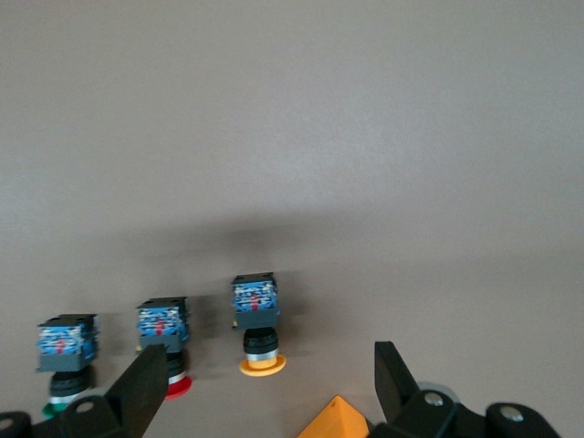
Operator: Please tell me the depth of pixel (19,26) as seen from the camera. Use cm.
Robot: 28.7 cm
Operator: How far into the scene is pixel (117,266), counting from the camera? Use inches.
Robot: 12.1 in
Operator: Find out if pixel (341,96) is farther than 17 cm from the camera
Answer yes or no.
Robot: yes
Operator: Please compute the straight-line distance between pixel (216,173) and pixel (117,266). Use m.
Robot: 0.120 m
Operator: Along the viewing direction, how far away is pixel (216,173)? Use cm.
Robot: 30.1 cm
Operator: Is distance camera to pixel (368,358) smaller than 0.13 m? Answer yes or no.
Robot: no
